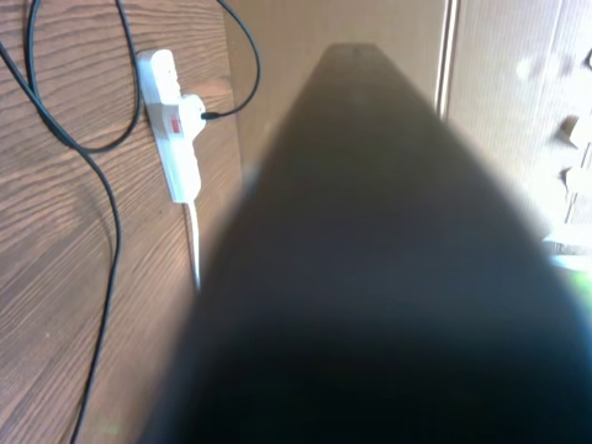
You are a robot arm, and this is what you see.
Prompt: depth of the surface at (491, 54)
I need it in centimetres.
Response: 75.4 centimetres

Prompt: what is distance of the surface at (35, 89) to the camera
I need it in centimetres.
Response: 34.2 centimetres

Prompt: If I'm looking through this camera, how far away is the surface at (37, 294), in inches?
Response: 13.8 inches

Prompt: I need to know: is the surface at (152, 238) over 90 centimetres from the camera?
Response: no

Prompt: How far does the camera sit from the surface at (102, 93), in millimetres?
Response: 429 millimetres

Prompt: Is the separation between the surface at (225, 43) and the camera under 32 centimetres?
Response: no

